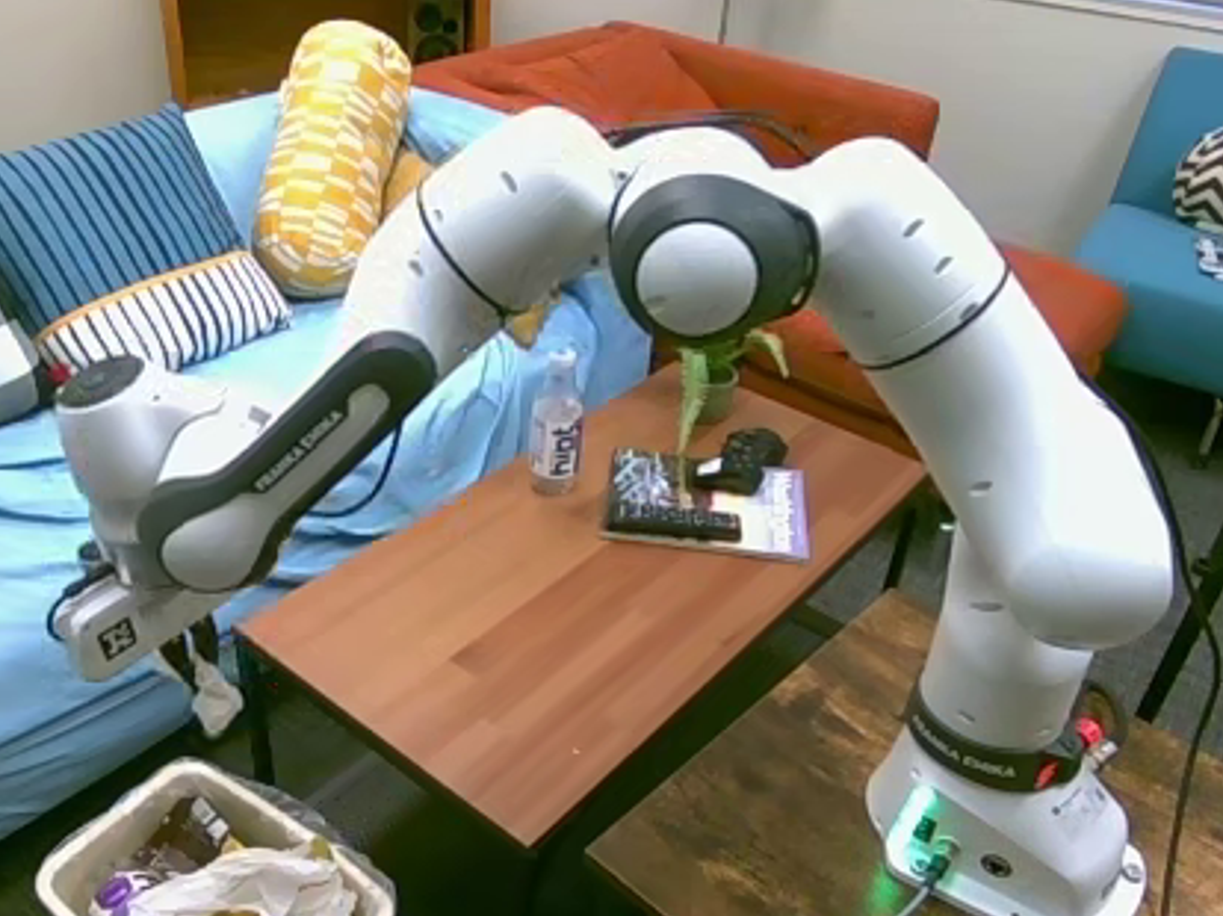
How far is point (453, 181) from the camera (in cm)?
76.0
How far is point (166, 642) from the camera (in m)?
1.024
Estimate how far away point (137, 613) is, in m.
0.981
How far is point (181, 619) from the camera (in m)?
1.015
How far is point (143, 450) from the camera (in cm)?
88.4
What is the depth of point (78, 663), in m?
0.964
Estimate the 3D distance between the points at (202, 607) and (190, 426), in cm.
20.8
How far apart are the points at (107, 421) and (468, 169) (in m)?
0.324
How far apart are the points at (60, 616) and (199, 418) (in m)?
0.205
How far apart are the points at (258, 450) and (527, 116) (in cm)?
28.0
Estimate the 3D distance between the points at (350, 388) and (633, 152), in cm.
24.0
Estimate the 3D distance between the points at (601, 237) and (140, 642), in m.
0.517
